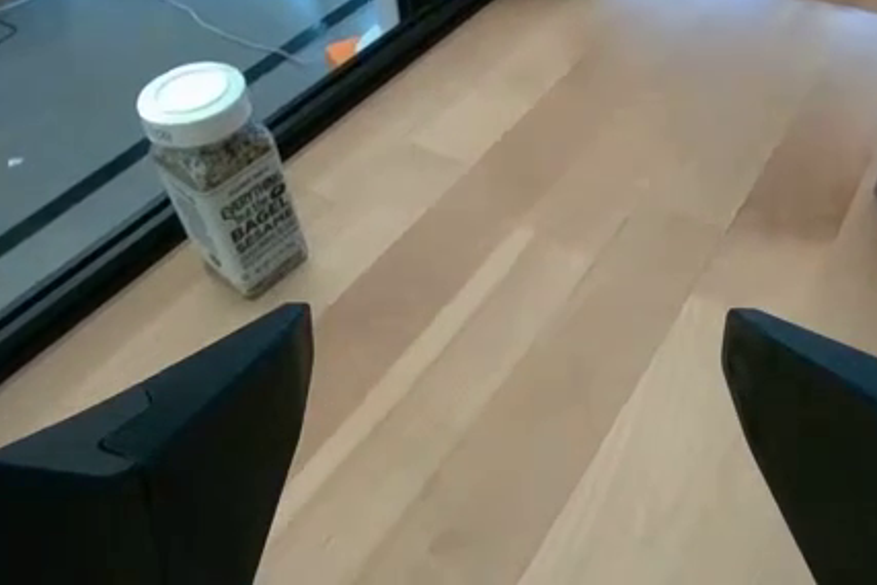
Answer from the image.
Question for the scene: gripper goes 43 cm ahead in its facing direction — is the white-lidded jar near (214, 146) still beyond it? No
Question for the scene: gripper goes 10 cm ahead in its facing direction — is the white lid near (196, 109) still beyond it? Yes
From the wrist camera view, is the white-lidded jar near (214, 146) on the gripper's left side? Yes
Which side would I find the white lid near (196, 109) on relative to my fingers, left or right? I'd say left.
